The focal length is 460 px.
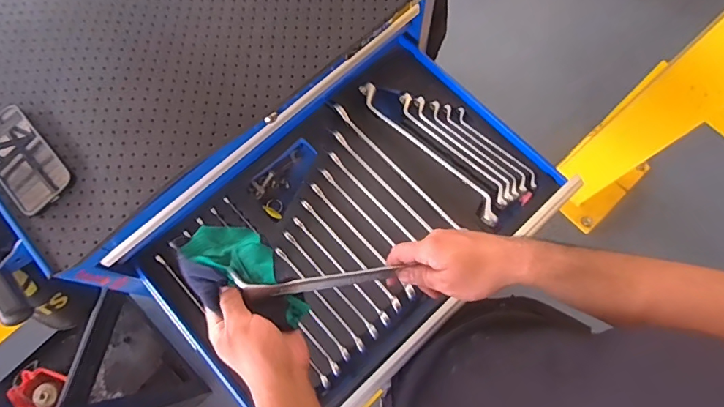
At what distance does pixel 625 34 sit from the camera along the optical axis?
1.82 m

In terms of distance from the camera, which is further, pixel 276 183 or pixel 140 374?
pixel 140 374

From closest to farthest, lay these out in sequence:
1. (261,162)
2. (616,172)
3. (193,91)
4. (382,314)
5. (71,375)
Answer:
1. (193,91)
2. (382,314)
3. (261,162)
4. (71,375)
5. (616,172)

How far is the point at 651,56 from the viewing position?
1.79m

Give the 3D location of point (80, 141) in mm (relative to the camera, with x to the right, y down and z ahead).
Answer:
(-367, -81, 603)

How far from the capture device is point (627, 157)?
1559 millimetres

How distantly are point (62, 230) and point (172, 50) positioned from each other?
280 mm

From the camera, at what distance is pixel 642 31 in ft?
5.89

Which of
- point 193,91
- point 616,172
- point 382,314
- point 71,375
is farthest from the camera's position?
point 616,172

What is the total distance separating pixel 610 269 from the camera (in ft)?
1.41

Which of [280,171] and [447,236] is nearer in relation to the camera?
[447,236]

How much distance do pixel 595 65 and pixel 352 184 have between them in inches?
62.42

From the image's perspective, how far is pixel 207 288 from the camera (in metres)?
0.46

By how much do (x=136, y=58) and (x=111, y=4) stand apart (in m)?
0.11

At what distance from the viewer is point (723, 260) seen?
159.3 centimetres

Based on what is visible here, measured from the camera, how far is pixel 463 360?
17.14 inches

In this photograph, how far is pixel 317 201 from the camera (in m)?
0.74

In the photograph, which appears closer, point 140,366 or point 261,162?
point 261,162

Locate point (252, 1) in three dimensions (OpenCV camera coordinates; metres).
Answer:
(-0.160, -0.294, 0.675)

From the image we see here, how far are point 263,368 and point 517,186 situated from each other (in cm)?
50.7

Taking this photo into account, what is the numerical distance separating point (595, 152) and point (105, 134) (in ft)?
4.88

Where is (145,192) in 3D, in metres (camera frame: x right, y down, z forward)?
(-0.269, -0.013, 0.574)

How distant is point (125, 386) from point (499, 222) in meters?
1.27
